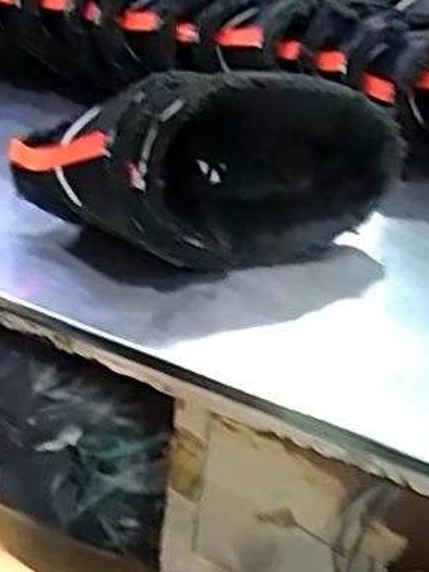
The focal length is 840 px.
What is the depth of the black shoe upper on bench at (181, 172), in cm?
61.3
